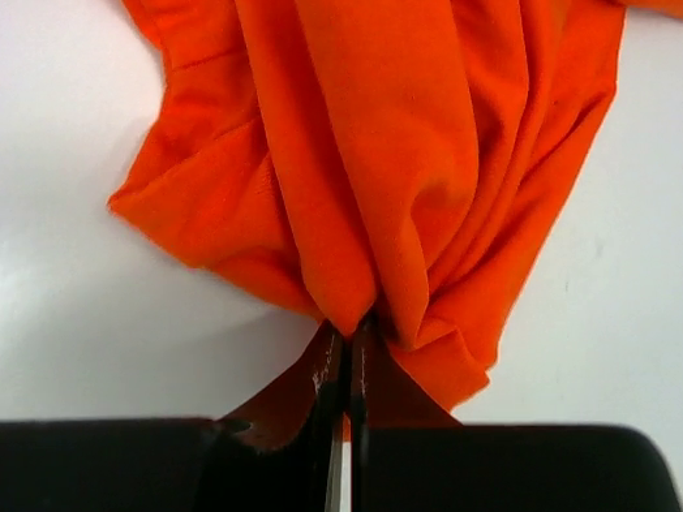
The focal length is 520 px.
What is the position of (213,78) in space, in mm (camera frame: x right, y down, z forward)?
(-36, -49, 146)

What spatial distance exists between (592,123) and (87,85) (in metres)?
0.167

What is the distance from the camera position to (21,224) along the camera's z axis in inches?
5.32

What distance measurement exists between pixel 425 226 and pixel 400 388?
0.060 metres

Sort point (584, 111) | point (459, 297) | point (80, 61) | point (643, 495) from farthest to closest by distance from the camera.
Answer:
point (584, 111) → point (459, 297) → point (80, 61) → point (643, 495)

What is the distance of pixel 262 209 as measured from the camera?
140 millimetres

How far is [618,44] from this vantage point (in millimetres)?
197

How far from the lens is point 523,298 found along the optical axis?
0.661 feet

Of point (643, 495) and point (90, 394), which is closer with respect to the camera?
point (643, 495)

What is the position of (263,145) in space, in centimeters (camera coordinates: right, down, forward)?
(-2.1, -3.1, 14.5)

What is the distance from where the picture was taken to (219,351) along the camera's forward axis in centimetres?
15.7

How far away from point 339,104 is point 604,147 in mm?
140

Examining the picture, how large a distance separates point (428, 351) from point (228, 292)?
0.062m

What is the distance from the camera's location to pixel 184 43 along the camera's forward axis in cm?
14.3

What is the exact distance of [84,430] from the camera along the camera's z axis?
0.035 metres

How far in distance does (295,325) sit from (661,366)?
0.188 metres

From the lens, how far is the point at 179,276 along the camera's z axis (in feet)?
0.496

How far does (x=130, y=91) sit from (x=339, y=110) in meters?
0.059

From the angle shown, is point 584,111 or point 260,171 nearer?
point 260,171

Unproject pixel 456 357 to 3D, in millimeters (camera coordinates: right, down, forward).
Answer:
(35, 31, 156)

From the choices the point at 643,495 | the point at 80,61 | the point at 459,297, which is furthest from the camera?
the point at 459,297

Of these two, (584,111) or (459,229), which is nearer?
(459,229)

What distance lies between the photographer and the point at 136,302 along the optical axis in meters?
0.148
